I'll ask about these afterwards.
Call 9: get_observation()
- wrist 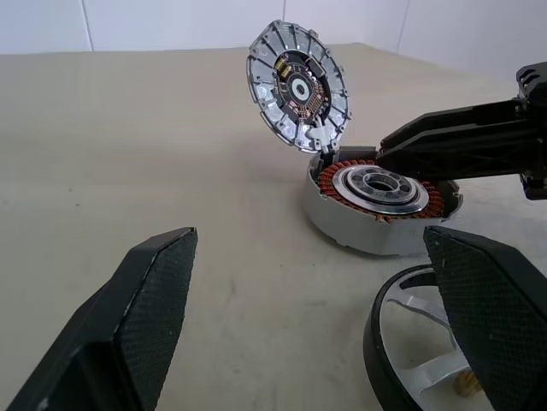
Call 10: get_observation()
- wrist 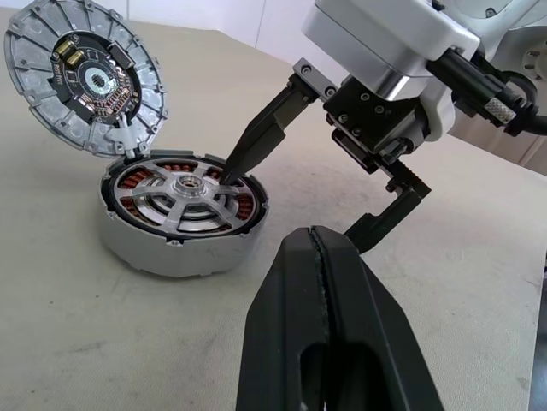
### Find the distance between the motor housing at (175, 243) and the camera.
157mm.

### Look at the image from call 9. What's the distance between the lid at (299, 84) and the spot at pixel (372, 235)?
118mm.

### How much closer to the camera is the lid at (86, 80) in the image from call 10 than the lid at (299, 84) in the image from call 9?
43mm.

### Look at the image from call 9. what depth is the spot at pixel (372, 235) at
177mm.

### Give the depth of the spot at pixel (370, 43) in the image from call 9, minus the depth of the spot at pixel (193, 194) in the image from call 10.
600mm.

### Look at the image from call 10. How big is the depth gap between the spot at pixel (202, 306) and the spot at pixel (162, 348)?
24mm.

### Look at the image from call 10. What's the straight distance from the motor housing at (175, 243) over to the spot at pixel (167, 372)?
54mm.

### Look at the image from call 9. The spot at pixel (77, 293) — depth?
153mm.

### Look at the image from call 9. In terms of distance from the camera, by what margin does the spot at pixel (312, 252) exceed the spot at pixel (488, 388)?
117mm.

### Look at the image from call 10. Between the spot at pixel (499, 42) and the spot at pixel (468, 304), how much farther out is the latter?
54mm.

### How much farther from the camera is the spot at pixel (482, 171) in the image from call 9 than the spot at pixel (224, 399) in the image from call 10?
41mm.

